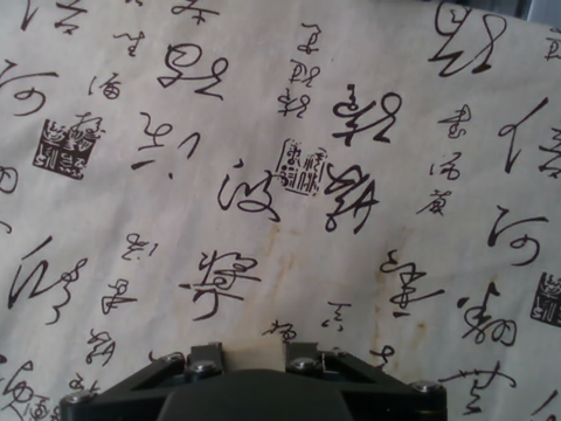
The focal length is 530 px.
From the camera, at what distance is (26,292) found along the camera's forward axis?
0.30m

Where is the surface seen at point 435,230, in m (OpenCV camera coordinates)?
(0.092, 0.012, 0.319)

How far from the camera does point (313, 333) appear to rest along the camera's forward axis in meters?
0.31

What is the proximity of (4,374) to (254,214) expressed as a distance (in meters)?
0.17

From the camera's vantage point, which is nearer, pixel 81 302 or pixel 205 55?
pixel 81 302

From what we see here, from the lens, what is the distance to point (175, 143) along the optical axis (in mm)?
311

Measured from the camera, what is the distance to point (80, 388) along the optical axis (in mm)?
295

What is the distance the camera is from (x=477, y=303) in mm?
316

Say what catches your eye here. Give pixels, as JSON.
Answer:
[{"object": "block", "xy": [254, 357]}]

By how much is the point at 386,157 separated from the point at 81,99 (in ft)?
0.61

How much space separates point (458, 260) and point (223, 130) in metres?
0.16

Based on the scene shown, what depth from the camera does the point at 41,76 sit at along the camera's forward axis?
311 mm

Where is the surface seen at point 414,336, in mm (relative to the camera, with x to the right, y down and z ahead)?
(78, 73, 311)

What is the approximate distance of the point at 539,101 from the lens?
0.33m

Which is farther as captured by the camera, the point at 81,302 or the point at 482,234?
the point at 482,234

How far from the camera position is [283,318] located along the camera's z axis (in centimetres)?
30.7

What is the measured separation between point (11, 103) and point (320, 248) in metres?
0.20
